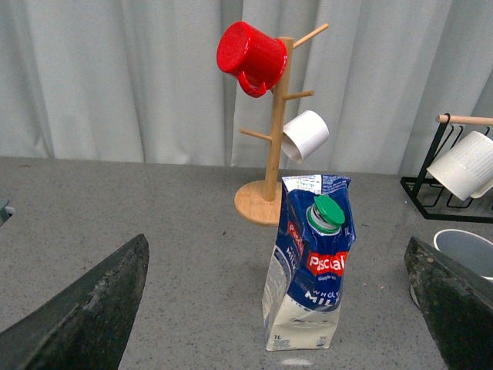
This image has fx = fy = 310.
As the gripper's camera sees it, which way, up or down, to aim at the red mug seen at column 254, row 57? Up.
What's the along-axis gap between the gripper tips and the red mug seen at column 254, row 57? 13.1 inches.
